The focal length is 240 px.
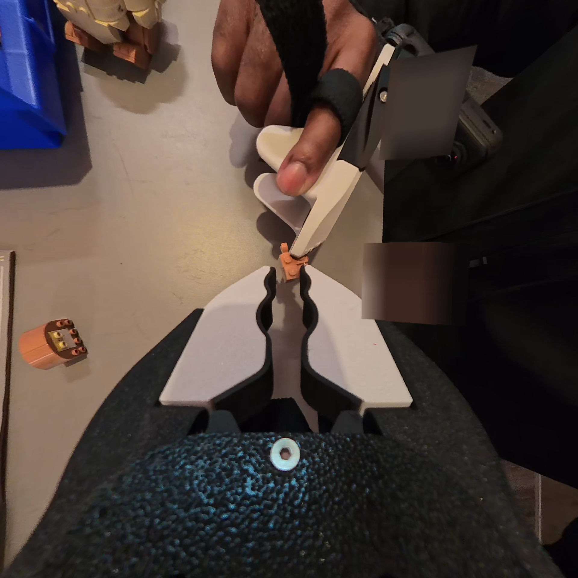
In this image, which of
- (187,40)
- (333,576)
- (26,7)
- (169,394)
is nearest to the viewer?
(333,576)

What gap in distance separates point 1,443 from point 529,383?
0.41 meters

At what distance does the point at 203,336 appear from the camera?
81 mm

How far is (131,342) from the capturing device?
0.678 ft

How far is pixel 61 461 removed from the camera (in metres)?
0.19

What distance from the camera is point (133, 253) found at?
209mm

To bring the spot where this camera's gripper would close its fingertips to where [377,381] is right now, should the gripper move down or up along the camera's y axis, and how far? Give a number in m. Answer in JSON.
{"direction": "down", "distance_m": 0.036}

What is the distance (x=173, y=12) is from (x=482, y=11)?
0.909 feet

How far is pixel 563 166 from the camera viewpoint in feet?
0.57

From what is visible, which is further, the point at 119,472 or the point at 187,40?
the point at 187,40

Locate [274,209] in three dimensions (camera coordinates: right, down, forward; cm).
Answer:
(-1.0, -5.6, 17.2)

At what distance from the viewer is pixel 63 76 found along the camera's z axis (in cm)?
20.1

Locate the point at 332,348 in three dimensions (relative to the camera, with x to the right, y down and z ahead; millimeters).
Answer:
(14, 19, 78)

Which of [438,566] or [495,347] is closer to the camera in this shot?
[438,566]

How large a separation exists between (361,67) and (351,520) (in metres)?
0.18

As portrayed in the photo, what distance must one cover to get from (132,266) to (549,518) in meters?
2.19

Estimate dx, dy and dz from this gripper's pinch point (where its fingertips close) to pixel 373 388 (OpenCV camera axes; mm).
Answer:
(24, 38, -77)

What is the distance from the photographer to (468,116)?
6.43 inches

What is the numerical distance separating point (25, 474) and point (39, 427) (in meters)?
0.04

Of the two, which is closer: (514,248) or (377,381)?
(377,381)

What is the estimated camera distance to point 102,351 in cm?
20.2

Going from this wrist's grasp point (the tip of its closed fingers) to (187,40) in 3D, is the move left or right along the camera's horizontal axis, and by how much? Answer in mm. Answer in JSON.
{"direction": "left", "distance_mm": 93}

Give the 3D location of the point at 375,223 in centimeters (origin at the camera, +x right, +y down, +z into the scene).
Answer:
(9.2, -7.0, 25.9)

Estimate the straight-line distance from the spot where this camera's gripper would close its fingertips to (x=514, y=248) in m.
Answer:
0.19

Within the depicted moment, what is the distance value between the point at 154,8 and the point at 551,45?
0.33 meters

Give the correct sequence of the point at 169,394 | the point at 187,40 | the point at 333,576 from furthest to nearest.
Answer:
the point at 187,40, the point at 169,394, the point at 333,576

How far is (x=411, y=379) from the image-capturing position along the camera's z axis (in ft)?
0.22
